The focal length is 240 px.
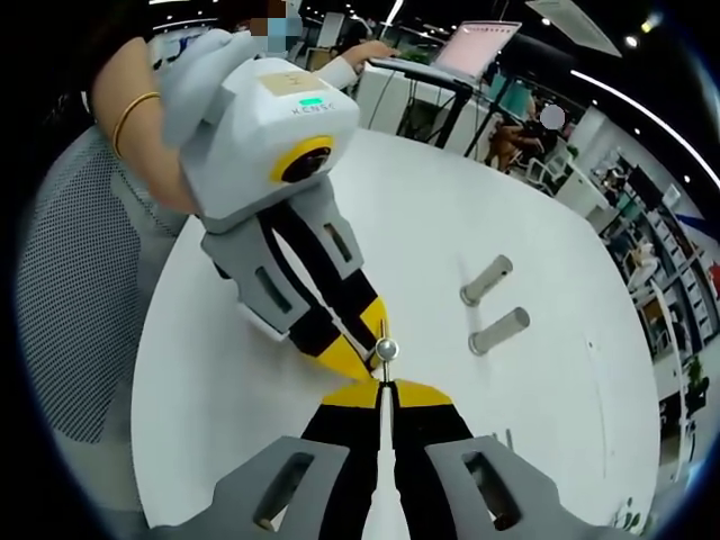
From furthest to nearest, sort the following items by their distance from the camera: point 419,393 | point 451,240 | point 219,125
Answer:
point 451,240
point 419,393
point 219,125

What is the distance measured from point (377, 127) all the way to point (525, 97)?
121.4cm

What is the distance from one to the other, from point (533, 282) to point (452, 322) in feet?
0.60

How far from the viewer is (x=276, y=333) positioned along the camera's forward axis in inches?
6.74

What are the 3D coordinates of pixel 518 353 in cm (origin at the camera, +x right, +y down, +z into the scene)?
(15.9, 8.7, 22.0)

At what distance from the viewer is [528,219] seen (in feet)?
1.36

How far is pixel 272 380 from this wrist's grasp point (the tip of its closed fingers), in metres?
0.08

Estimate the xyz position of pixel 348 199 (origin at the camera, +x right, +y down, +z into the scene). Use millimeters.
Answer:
(-33, -94, 285)

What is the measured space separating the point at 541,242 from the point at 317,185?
43.9 centimetres

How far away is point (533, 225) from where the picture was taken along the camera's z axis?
41.2cm

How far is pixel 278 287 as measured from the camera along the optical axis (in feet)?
0.37

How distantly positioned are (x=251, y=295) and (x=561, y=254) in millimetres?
541

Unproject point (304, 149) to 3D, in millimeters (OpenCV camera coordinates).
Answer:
(-24, -42, 69)

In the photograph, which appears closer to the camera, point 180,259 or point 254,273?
point 254,273

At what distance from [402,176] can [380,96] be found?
1613mm

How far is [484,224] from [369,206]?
188mm

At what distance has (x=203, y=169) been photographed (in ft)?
0.21

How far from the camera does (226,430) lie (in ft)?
0.39

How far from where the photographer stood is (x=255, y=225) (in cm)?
10.6

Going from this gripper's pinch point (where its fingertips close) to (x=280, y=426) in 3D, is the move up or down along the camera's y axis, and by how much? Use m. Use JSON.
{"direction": "down", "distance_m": 0.044}

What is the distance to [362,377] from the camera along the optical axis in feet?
0.44

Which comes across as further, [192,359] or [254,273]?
[192,359]

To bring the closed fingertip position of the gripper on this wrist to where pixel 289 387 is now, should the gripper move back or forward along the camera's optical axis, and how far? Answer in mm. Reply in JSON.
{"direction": "forward", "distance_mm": 26}

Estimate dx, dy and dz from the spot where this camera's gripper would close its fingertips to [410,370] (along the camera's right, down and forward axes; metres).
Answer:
(0.025, 0.016, 0.058)

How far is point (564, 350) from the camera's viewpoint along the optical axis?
0.24m

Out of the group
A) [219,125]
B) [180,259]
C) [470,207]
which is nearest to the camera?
[219,125]

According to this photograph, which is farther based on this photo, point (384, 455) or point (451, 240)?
point (451, 240)
